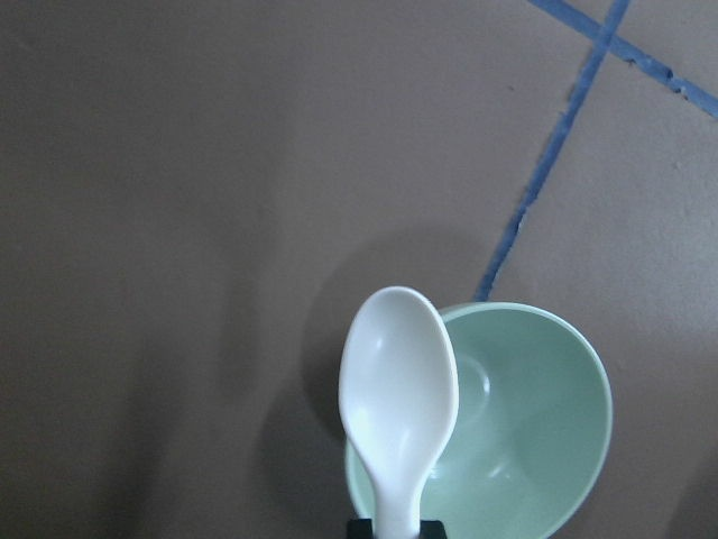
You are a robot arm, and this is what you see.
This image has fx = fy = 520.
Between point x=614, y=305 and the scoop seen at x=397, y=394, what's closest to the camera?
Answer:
scoop seen at x=397, y=394
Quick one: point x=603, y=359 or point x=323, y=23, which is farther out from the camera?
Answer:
point x=603, y=359
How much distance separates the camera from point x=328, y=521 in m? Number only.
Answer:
0.297
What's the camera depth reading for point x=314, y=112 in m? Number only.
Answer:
0.262
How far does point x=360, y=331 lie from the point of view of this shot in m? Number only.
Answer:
0.168
